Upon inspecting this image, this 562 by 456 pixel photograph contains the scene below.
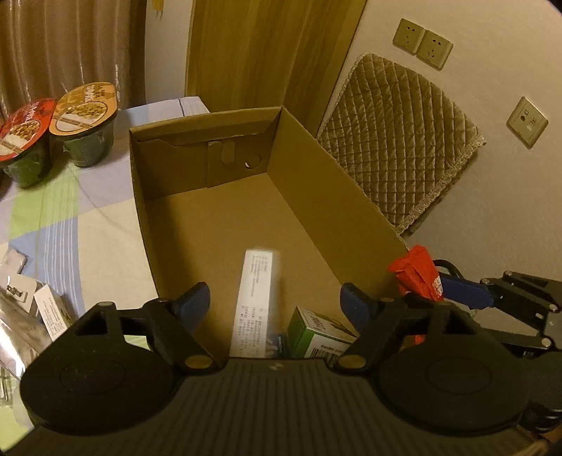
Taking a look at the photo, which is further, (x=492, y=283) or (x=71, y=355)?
(x=492, y=283)

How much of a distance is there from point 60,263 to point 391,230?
1.332ft

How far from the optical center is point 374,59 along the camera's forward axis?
0.585 meters

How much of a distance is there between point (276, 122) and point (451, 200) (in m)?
0.530

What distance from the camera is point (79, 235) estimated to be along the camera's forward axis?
11.63 inches

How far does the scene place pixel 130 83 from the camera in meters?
1.093

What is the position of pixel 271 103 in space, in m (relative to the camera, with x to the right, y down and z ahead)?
(-0.014, -0.356, 0.722)

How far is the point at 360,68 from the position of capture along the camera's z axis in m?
0.616

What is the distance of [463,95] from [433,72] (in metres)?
0.101

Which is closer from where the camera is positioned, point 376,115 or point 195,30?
point 195,30

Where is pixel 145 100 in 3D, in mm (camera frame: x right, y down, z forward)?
(-729, -687, 1218)

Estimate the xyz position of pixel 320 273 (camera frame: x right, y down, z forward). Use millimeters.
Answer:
(59, 67, 345)

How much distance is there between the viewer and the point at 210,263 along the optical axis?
12.66 inches

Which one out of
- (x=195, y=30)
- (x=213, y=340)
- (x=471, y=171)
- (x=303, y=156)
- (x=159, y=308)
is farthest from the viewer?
(x=471, y=171)

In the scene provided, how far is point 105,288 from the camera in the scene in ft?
0.872

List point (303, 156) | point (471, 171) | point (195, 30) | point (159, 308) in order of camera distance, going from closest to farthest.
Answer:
point (159, 308)
point (303, 156)
point (195, 30)
point (471, 171)

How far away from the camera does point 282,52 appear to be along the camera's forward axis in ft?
1.935

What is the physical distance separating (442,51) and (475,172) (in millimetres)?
318

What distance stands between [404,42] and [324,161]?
21.83 inches

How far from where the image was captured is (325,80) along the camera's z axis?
0.749 meters

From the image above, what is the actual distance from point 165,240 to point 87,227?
4.98 inches

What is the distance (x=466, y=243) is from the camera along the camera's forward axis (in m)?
0.577

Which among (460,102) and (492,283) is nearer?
(492,283)
